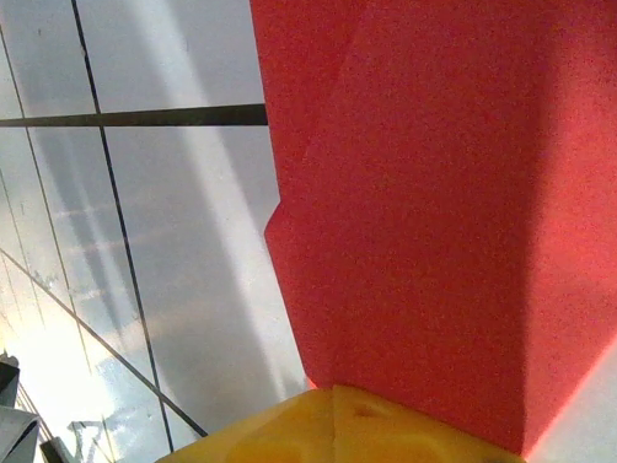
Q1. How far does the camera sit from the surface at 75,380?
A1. 12.0 inches

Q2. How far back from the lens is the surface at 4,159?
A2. 11.3 inches

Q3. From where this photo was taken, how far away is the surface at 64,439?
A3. 16.6 inches

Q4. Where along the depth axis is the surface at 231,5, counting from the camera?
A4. 3.4 inches

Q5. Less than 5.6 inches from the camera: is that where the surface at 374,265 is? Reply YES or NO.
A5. YES

